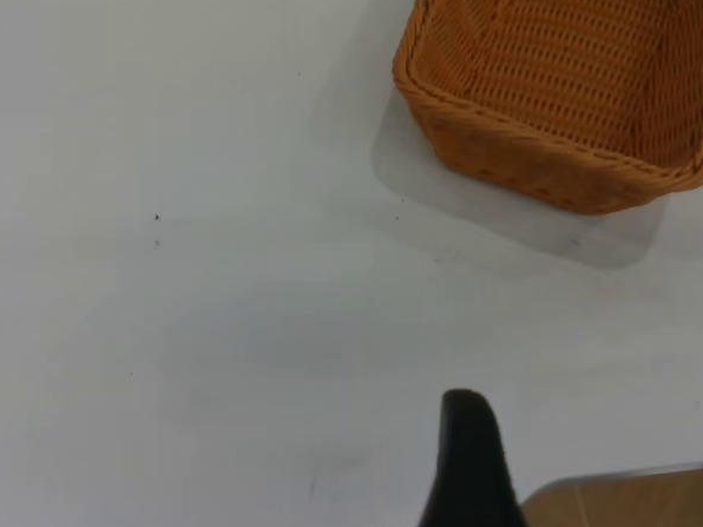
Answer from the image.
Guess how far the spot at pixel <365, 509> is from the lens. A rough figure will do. approximately 42 centimeters
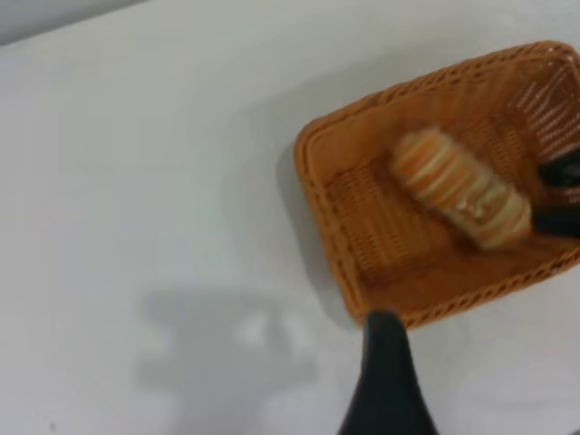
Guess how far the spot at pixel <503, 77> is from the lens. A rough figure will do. approximately 52 centimeters
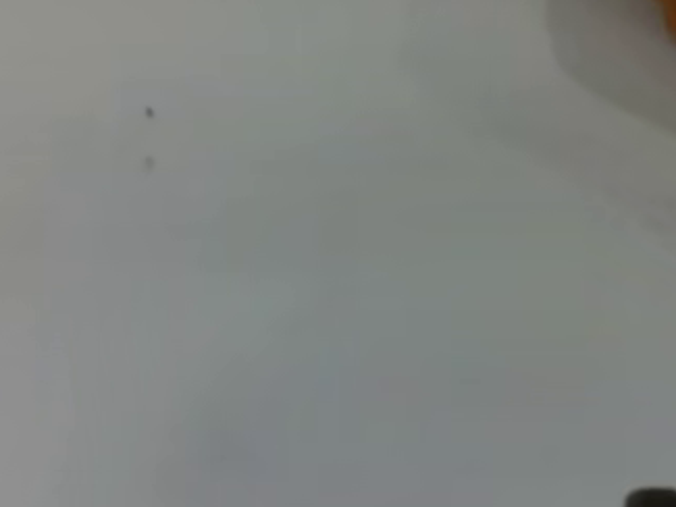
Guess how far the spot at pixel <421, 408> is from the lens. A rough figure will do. approximately 46 centimeters
